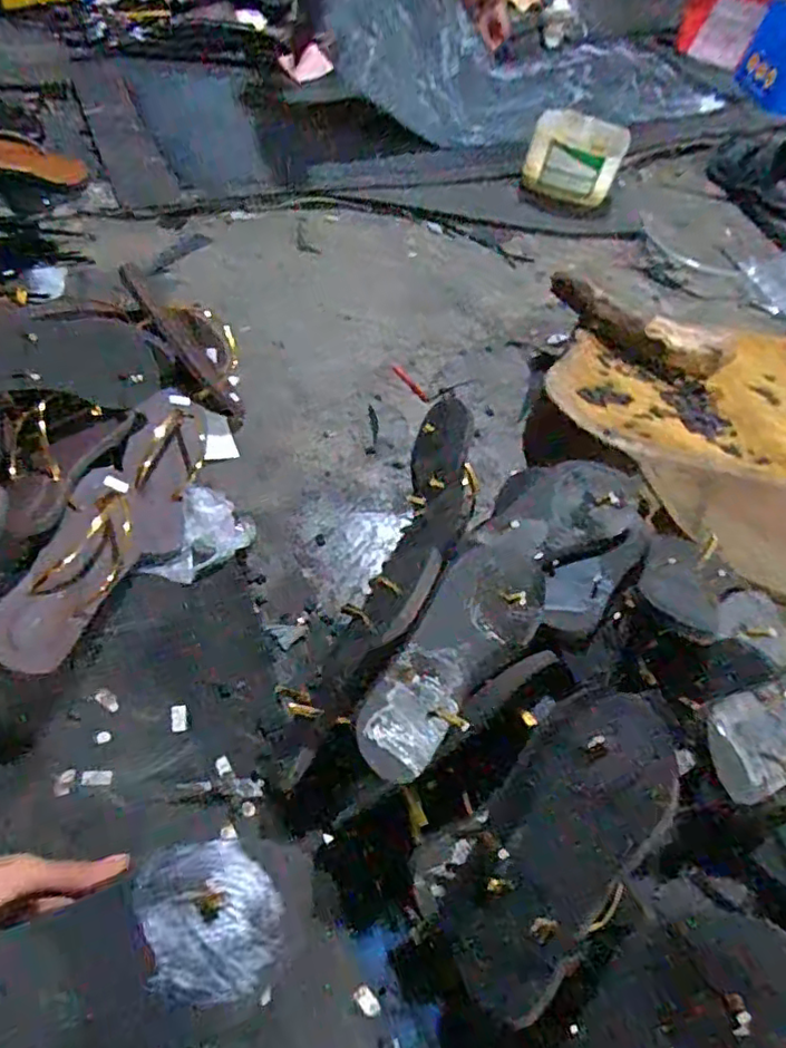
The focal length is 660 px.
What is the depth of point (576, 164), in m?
1.25
